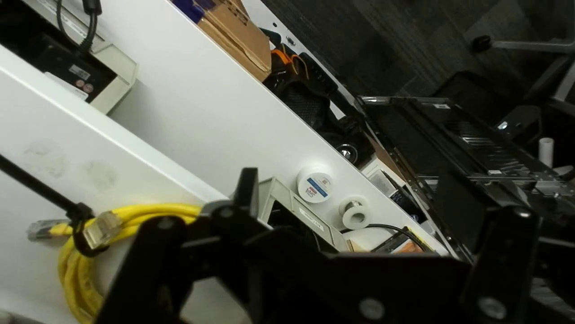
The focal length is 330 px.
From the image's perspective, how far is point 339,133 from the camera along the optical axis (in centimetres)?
79.9

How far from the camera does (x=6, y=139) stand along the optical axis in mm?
172

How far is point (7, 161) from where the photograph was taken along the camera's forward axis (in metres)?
0.176

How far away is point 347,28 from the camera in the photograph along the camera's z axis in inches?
59.55

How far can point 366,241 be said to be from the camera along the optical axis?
674 mm

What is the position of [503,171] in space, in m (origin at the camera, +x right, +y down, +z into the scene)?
(0.626, 0.025, 0.961)

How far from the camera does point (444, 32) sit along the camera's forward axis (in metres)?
1.559

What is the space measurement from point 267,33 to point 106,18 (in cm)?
52.4

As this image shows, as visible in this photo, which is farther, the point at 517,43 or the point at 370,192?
the point at 517,43

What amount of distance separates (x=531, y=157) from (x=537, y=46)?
28.18 inches

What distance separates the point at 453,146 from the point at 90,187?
1128mm

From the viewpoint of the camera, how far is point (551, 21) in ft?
5.156

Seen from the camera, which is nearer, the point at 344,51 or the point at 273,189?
the point at 273,189

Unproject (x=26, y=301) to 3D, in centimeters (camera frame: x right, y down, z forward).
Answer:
(-18.6, 9.8, 23.5)

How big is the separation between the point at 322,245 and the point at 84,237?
0.415m

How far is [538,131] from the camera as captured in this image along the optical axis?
1.227 m
